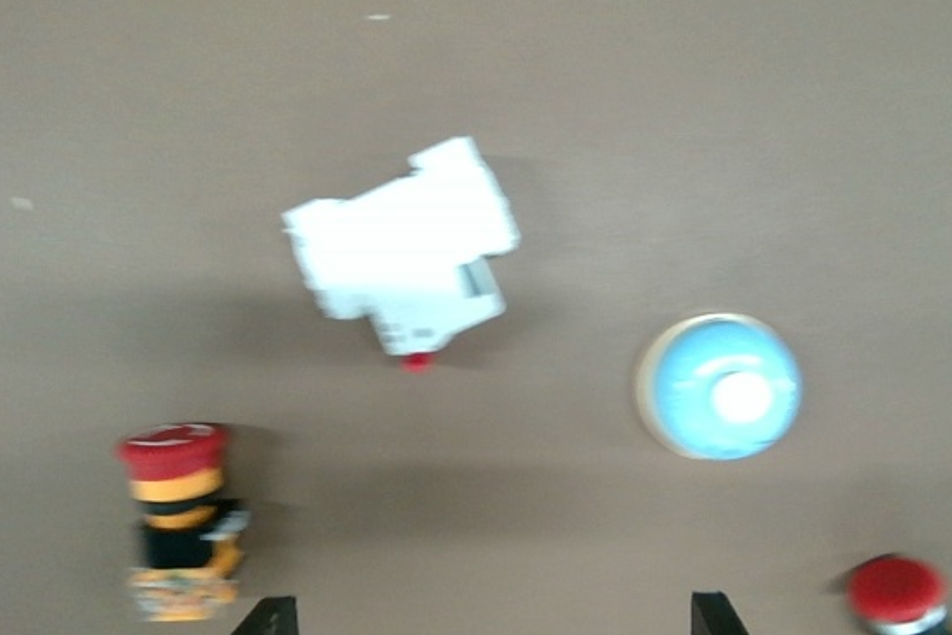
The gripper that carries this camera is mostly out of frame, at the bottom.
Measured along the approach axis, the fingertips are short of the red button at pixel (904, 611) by 11.0 cm.
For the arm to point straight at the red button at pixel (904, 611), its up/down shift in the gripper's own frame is 5.9 cm down.
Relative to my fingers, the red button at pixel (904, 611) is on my right.
